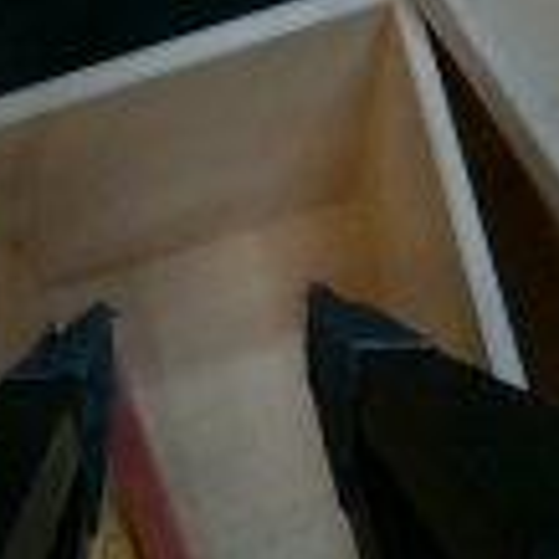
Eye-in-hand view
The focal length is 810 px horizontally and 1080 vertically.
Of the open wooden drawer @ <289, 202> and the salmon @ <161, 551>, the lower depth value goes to the salmon.
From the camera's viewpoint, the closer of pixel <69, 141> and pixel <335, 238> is pixel <69, 141>.
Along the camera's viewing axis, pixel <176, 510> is 23.8 cm out.
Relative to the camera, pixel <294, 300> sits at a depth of 26.1 cm.
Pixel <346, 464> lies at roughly 13.0 cm from the camera.
